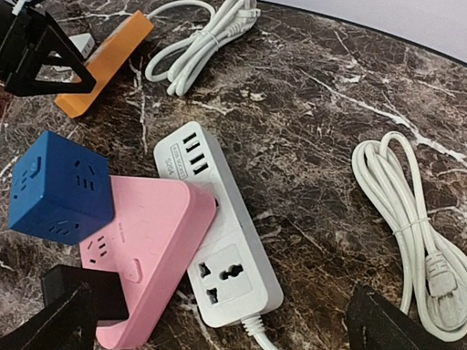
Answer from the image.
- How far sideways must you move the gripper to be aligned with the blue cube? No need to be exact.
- Something like 4 in left.
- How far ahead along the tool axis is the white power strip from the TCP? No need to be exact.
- Estimated 4 in.
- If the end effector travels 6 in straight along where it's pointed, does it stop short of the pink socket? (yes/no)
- no
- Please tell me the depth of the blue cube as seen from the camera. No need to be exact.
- Estimated at 7 in.
